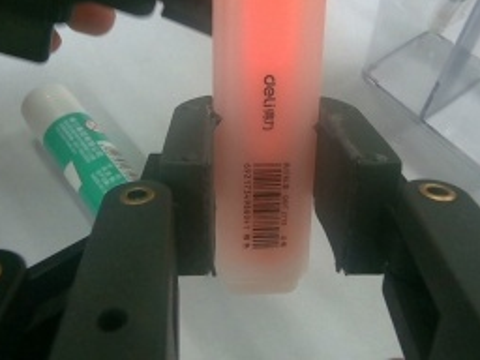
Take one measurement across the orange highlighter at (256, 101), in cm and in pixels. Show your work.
True size ≈ 2.2 cm
Endpoints: (214, 101), (317, 101)
Size in the image = 317 - 214 = 103 px
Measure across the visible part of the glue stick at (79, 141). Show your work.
True size ≈ 2.3 cm
Endpoints: (54, 160), (99, 128)
Size in the image = √((99 - 54)² + (160 - 128)²) = 55 px
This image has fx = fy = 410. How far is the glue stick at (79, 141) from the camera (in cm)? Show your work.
Depth = focal length × true size / size in the image = 410 × 2.3 / 55 = 17.1 cm
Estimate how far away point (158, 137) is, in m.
0.205
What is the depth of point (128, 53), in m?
0.240
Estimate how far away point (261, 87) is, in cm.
8.3
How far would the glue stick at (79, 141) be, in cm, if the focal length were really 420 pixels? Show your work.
Depth = focal length × true size / size in the image = 420 × 2.3 / 55 = 17.6 cm
